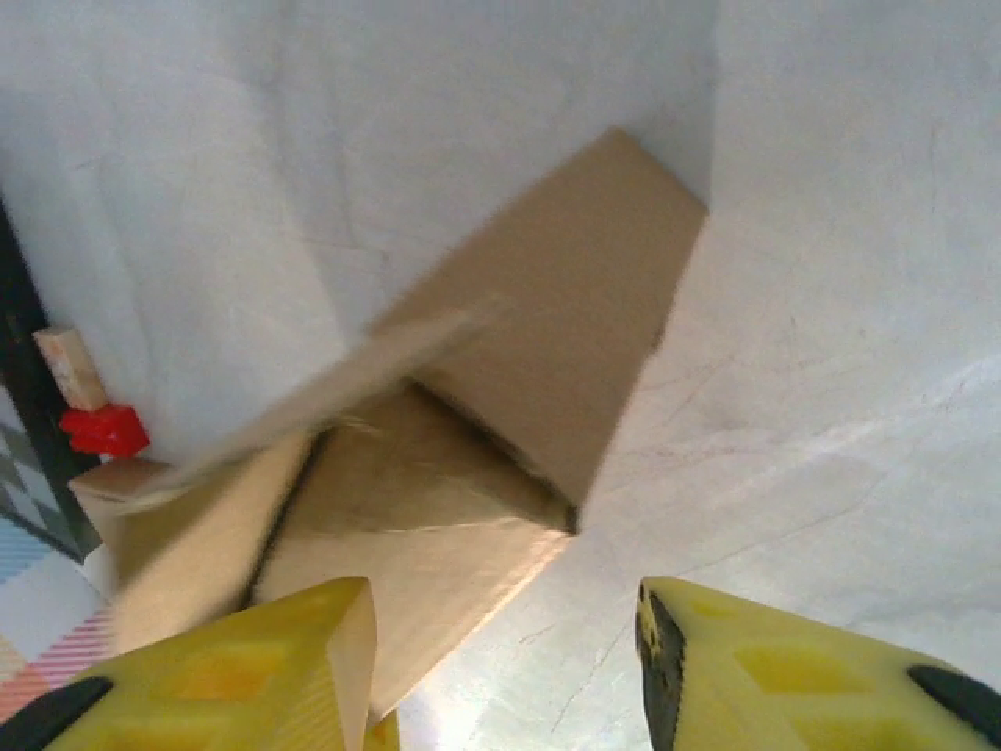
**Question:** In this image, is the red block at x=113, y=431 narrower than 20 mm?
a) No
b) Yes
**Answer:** a

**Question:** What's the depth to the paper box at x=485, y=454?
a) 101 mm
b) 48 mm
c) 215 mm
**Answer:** a

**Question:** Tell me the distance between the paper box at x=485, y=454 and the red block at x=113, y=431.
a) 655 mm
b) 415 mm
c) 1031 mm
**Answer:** b

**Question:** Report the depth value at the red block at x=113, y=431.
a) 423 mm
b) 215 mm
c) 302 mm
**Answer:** a

